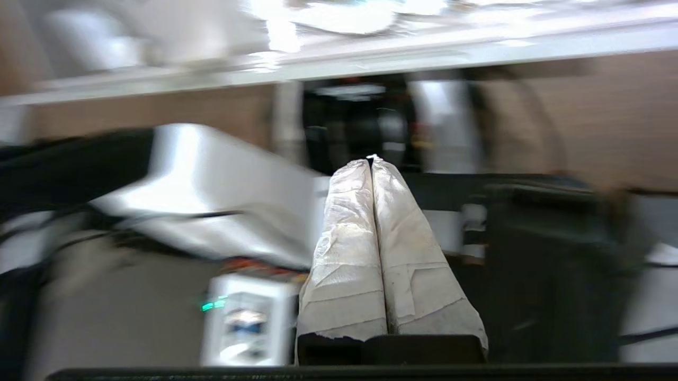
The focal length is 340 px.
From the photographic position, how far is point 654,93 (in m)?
0.789

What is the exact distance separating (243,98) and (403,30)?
0.888m

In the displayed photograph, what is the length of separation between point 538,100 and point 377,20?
0.589 metres

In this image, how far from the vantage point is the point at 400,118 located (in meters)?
0.799

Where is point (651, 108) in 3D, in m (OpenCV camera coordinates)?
(0.739, -0.204, 0.802)

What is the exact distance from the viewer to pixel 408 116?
0.790 meters

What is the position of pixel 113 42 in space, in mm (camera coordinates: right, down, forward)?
(-437, -291, 648)

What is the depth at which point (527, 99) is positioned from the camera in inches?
35.49

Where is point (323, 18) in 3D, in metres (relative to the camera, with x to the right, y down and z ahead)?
(-0.028, -0.286, 0.556)

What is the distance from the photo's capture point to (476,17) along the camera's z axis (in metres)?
0.471

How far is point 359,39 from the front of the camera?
1.807 ft

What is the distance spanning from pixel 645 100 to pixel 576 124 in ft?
0.466

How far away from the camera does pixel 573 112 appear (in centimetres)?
87.2

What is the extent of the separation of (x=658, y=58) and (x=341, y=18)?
745 millimetres

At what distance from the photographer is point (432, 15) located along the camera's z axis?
49.0 centimetres

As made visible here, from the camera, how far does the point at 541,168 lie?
96.1 centimetres
